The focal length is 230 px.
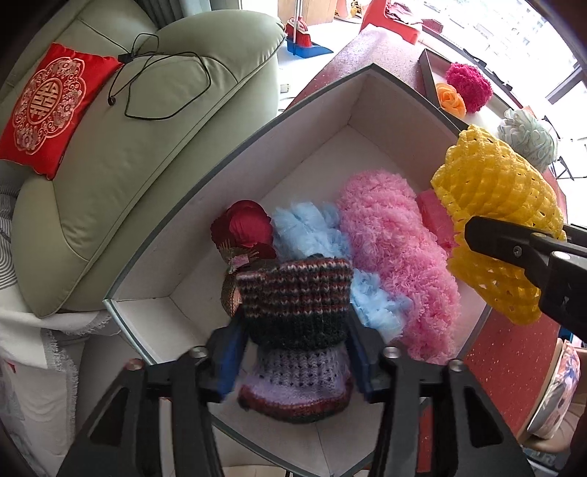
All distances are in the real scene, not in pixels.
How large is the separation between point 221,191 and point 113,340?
98.9 cm

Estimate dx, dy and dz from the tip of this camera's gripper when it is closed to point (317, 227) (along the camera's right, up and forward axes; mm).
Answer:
(17, 53, 38)

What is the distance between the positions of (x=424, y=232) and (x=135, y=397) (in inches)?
7.93

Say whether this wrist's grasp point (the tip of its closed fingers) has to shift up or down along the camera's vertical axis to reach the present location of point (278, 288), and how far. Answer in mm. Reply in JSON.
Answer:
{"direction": "up", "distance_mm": 21}

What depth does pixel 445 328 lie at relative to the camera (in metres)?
0.128

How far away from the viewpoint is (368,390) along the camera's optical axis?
0.201 ft

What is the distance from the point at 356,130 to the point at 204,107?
34.9 cm

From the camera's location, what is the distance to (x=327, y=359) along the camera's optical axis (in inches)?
3.08

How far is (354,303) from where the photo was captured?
0.138m

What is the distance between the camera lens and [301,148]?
0.192m

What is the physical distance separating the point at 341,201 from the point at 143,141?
410mm

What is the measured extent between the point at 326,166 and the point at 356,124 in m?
0.070

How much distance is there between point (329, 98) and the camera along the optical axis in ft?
0.481

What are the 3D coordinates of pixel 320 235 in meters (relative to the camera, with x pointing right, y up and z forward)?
(0.018, 0.011, 0.166)

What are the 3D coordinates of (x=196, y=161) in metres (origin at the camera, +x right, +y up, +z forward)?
(-0.239, 0.213, 0.476)

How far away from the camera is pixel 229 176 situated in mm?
134

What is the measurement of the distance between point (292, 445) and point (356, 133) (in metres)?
0.314

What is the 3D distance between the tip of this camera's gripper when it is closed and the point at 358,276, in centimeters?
5.5

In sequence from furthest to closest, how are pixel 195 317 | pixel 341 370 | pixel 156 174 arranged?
pixel 156 174, pixel 195 317, pixel 341 370

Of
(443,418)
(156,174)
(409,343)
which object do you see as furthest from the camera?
(156,174)

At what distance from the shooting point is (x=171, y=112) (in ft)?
1.114

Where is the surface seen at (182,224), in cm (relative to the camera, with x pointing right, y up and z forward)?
(-7.1, 1.6, 12.8)

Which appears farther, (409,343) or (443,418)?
(409,343)

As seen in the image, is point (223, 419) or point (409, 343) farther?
point (409, 343)

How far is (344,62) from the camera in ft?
0.868

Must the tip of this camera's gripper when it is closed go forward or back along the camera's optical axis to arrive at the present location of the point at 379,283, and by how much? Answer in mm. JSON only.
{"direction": "forward", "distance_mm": 23}

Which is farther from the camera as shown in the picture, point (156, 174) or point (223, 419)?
point (156, 174)
